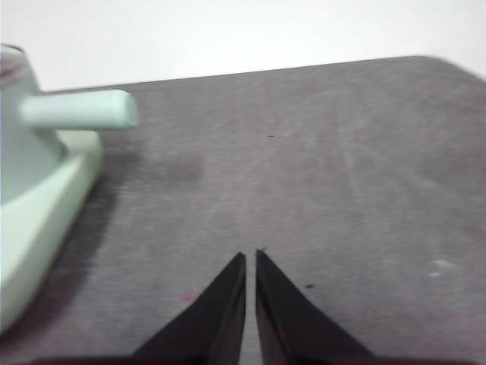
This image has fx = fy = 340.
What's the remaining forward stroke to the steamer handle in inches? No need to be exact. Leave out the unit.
6
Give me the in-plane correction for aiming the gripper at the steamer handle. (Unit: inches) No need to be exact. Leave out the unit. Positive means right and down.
-5, -1
